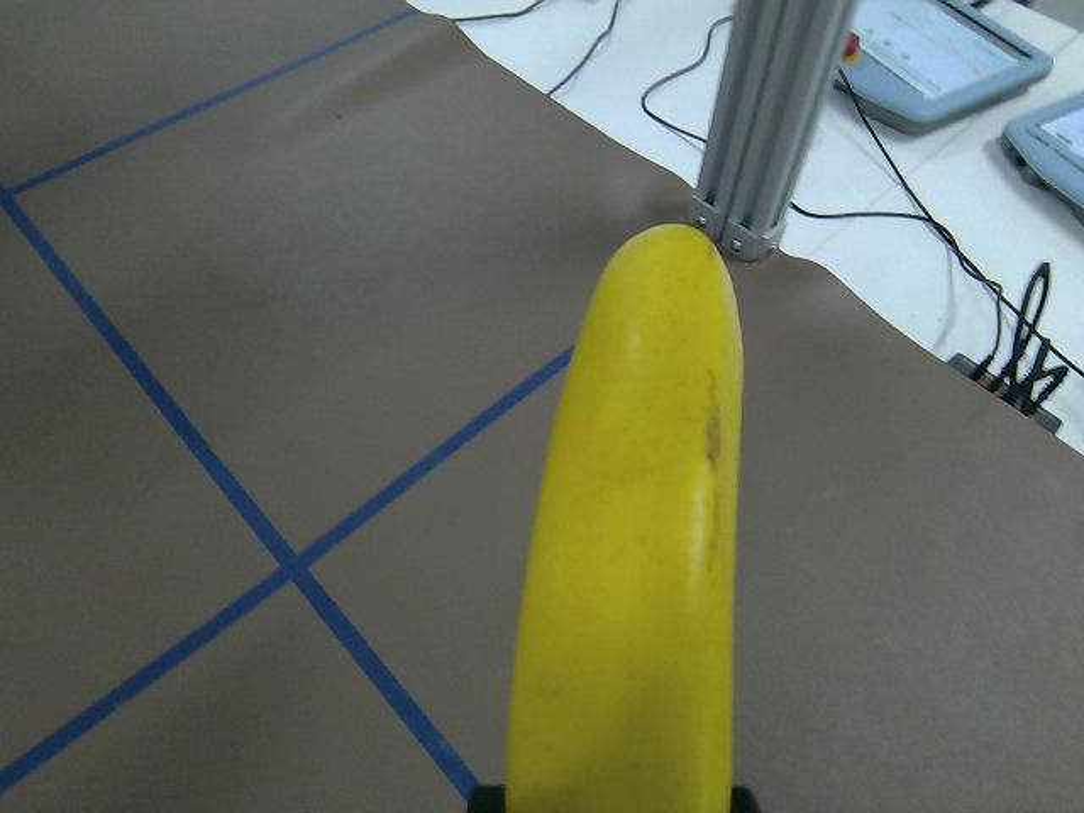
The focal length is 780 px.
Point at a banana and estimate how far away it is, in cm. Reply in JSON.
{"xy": [622, 695], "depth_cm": 10.9}
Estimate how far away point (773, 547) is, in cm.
44.2
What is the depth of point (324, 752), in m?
0.37
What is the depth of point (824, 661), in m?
0.41
